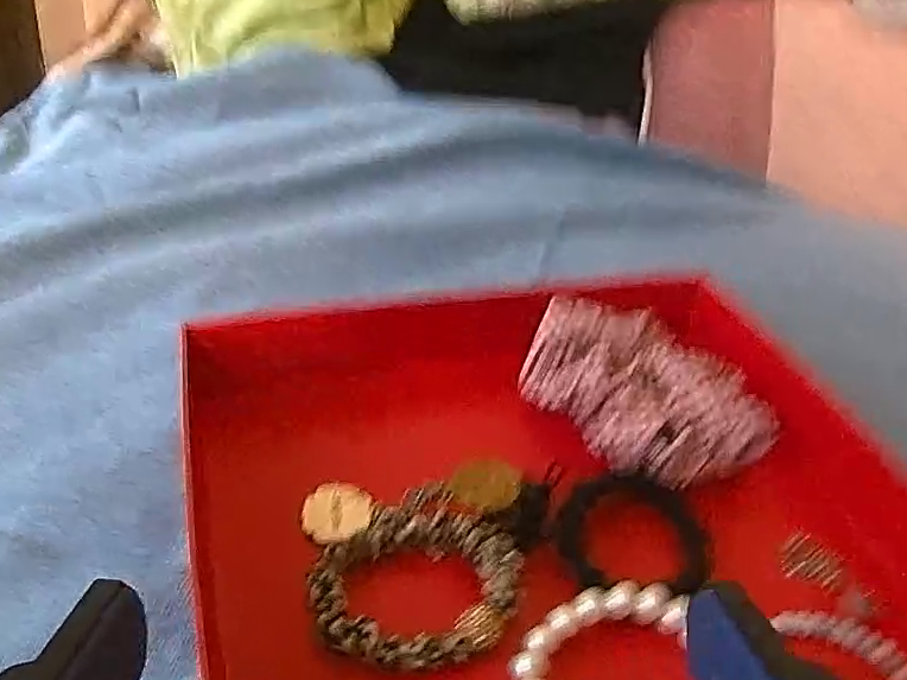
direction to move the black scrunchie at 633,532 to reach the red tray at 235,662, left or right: left
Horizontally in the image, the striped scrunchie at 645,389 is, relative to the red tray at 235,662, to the right.
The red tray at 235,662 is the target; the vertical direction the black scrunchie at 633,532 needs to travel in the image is down.
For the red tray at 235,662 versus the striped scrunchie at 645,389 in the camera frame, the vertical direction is down.
